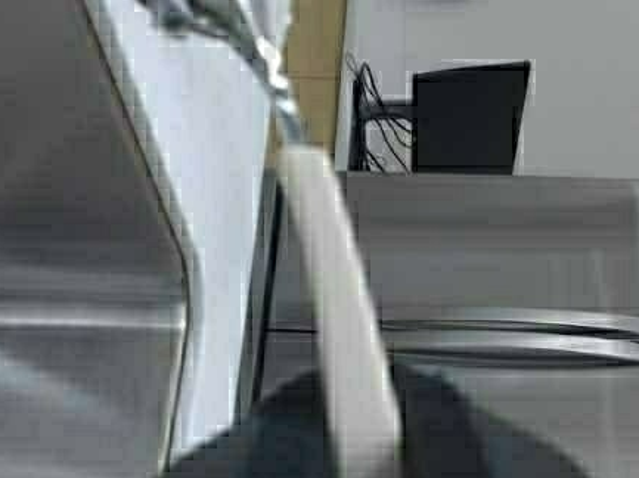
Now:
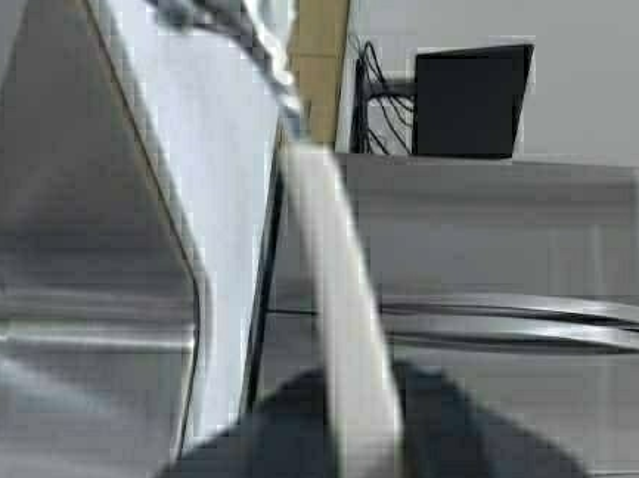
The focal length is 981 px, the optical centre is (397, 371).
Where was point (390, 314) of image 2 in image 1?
[390, 331]
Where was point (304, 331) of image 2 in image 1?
[304, 354]
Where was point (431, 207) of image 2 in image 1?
[431, 224]
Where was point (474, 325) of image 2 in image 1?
[478, 341]
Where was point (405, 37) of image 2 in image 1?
[403, 61]
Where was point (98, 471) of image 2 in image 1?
[83, 465]
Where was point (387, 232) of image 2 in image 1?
[387, 250]
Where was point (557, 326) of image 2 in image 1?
[558, 339]
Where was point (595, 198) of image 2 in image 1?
[597, 211]
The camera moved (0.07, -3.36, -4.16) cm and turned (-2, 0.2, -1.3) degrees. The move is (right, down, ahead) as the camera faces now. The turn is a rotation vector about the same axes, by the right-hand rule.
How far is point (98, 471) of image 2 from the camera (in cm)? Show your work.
Match in image 1: (83, 465)
Lens distortion: small
With the camera's turn undone = (83, 465) rotated by (2, -0.2, 1.3) degrees = (78, 423)
Shift in y = 423 - 471 = -48 px
Pixels from centre = 423 - 371 = 52 px
Depth = (focal length · move down - pixels from centre · move ahead) / shift = (981 · (-3.36) - 52 · (-4.16)) / (-48) = (-3296.16 - (-216.32)) / (-48) = -3079.84 / (-48) = 64.2 cm
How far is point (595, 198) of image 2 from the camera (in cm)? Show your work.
Match in image 1: (597, 211)
Lens distortion: small
With the camera's turn undone = (597, 211) rotated by (2, -0.2, 1.3) degrees = (599, 180)
Shift in y = 180 - 198 = -18 px
Pixels from centre = 180 - 371 = -191 px
Depth = (focal length · move down - pixels from centre · move ahead) / shift = (981 · (-3.36) - (-191) · (-4.16)) / (-18) = (-3296.16 - 794.56) / (-18) = -4090.72 / (-18) = 227.3 cm
